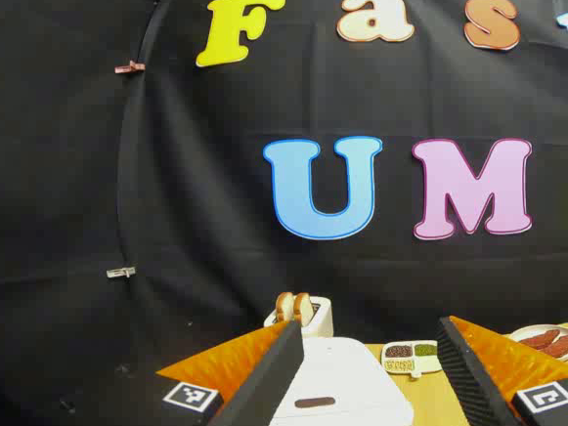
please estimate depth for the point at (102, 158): 86.9 centimetres
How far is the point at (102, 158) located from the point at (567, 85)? 145.8 centimetres
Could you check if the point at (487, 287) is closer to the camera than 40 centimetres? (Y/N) N
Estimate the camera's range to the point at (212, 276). 91.8 centimetres
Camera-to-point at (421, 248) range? 75.2 centimetres
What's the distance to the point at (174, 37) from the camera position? 88.8 centimetres
